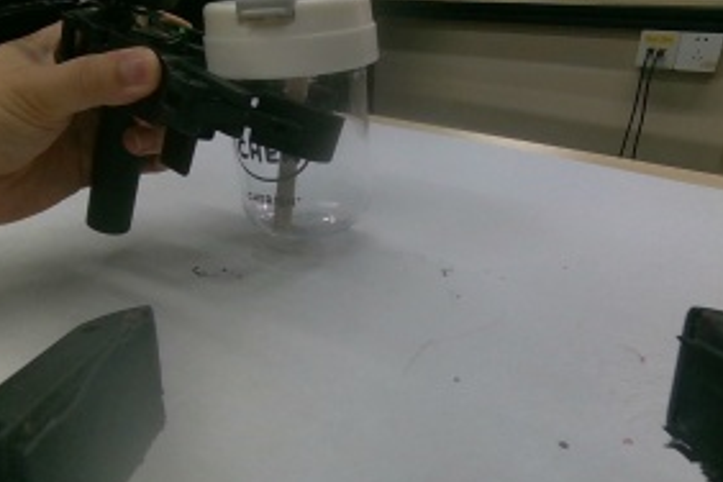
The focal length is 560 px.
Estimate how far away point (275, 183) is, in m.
0.28
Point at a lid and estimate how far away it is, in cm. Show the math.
Pixel: (285, 34)
Opposite edges: (205, 40), (376, 30)
Size in the image = sqrt((376 - 205)^2 + (40 - 30)^2) = 171 px
Physical size ≈ 7.8 cm
Depth = focal length * physical size / size in the image = 560 * 7.8 / 171 = 25.5 cm
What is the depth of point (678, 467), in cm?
17.5
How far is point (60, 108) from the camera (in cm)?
23.0
